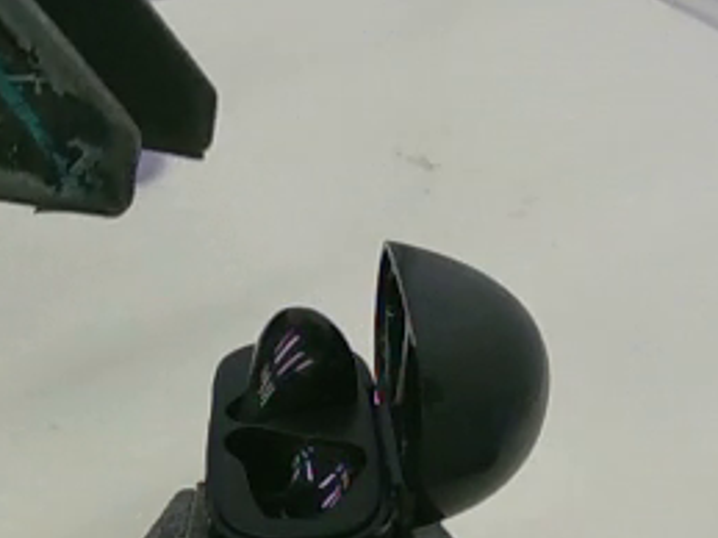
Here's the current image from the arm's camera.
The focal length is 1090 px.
Question: Which is the more distant of the spot at pixel <439, 79> and the charging case seen at <320, 483>?
A. the charging case seen at <320, 483>
B. the spot at pixel <439, 79>
Answer: B.

Question: How far into the scene is the spot at pixel <170, 226>, counting from the camera?
A. 565 millimetres
B. 1211 millimetres
Answer: A.

Question: I want to know how far the spot at pixel <439, 79> is from the charging case seen at <320, 483>.
A. 1720 millimetres
B. 590 millimetres
C. 1007 millimetres
D. 2937 millimetres
Answer: B.

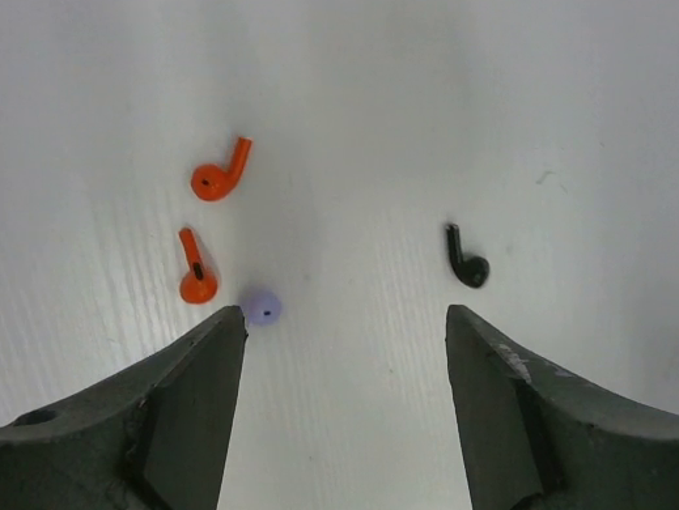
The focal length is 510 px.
Question: How far into the scene is the black earbud seen at <466, 263>, counting from the camera?
A. 430 millimetres
B. 239 millimetres
C. 773 millimetres
Answer: B.

Question: I want to know how far the spot at pixel <484, 289> is from the lilac earbud seen at <262, 309>.
A. 465 millimetres
B. 108 millimetres
C. 224 millimetres
Answer: B.

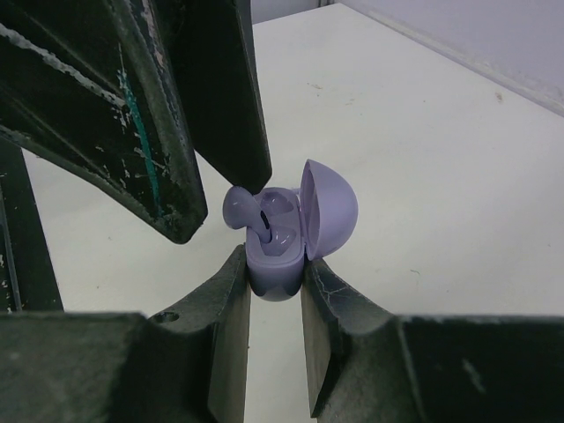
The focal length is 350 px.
Question: How far into the scene is the lid seen at <333, 210>, counting from the camera?
A. 112 millimetres
B. 193 millimetres
Answer: A.

Question: I want to know how far the spot at pixel <302, 86> is from the lid seen at <333, 210>.
A. 496 millimetres
B. 769 millimetres
Answer: A.

